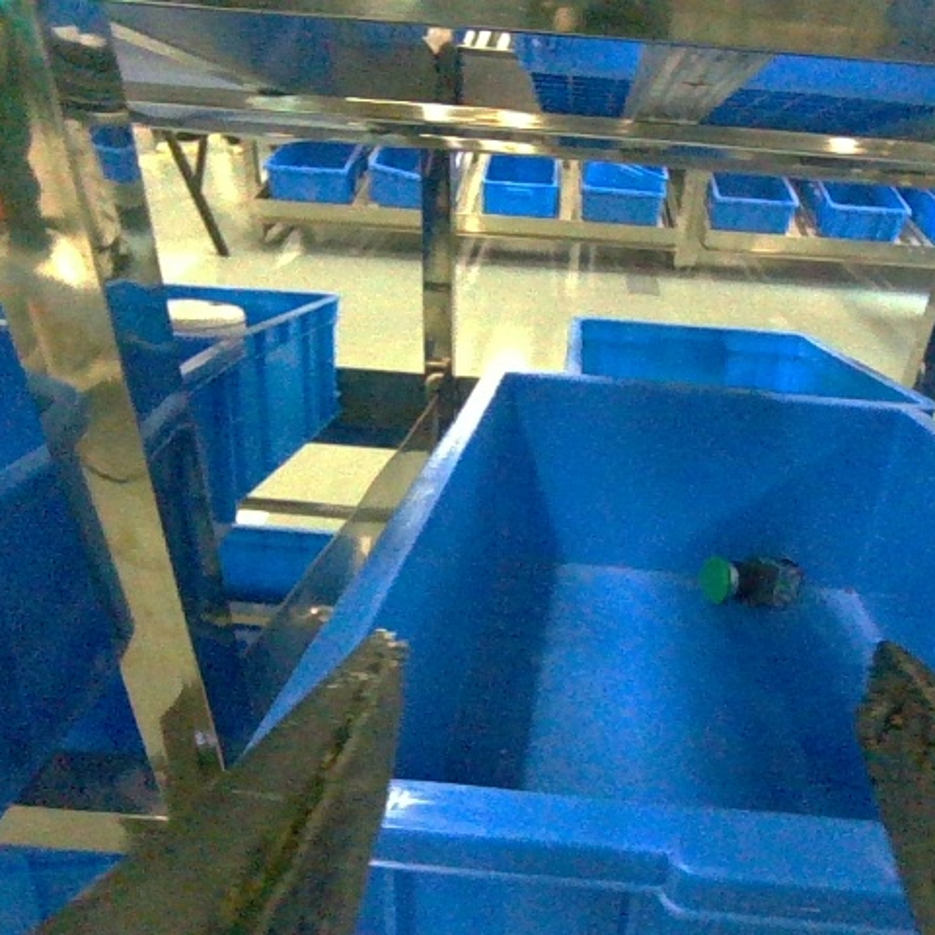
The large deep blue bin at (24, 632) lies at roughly 0.404 metres from the camera.
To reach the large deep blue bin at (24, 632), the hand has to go left.
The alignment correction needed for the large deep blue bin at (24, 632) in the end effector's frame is 0.285 metres left and 0.196 metres down.
